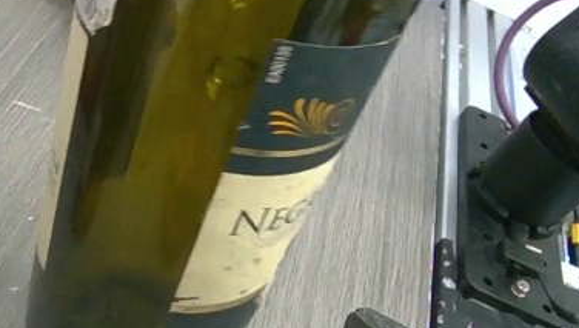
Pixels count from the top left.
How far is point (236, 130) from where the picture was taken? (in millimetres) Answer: 145 millimetres
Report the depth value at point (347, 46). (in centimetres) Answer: 14.0 centimetres
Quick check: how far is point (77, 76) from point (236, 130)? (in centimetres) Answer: 4.0 centimetres
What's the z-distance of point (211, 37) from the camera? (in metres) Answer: 0.135 metres
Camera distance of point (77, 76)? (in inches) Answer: 6.0 inches
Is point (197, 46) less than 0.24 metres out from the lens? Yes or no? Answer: yes
